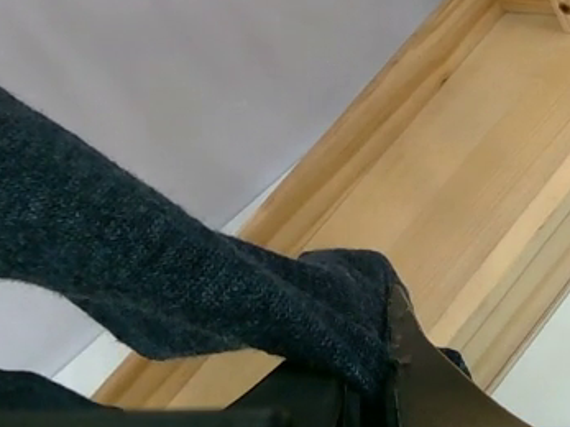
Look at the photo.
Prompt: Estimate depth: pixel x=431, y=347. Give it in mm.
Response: It's 102 mm away.

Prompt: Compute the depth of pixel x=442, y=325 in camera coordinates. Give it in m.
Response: I'd say 0.318 m.

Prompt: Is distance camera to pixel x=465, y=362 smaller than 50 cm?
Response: Yes.

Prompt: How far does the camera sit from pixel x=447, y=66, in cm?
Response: Approximately 53.2 cm.

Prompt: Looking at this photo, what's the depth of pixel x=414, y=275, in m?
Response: Around 0.420 m.

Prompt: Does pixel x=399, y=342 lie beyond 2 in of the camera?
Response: Yes.

